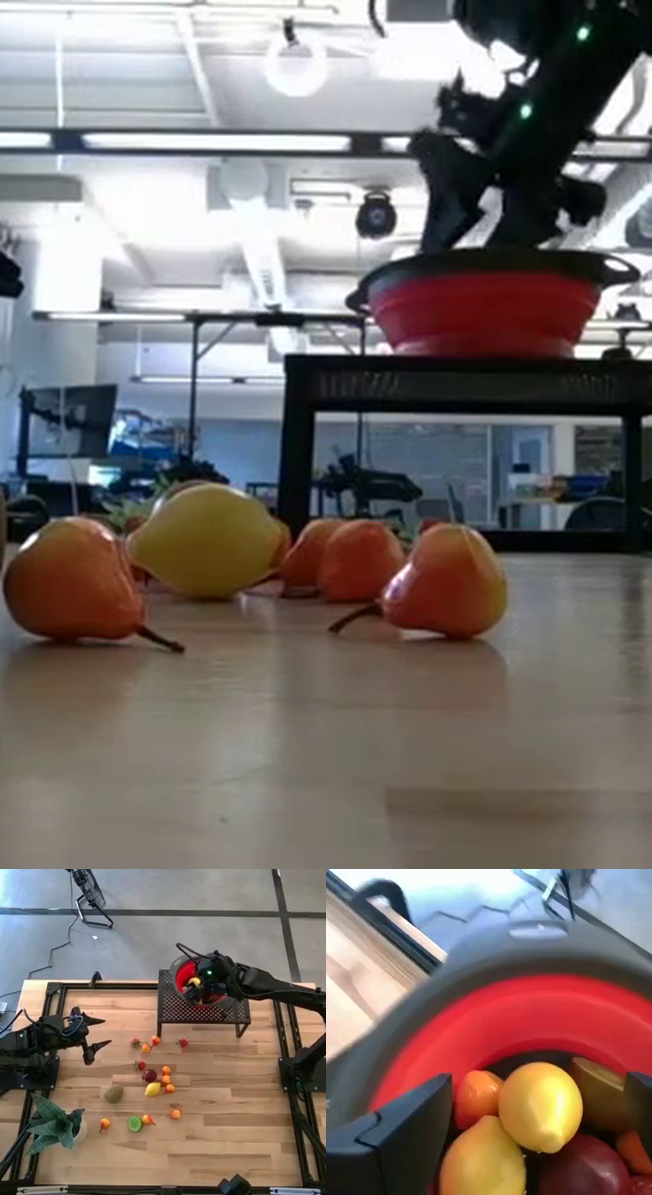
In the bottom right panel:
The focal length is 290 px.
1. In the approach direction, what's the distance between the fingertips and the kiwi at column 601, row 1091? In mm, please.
44 mm
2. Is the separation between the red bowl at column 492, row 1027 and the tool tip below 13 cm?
yes
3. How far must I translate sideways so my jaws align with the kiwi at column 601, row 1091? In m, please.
right 0.036 m
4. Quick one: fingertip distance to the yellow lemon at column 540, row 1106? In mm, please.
27 mm
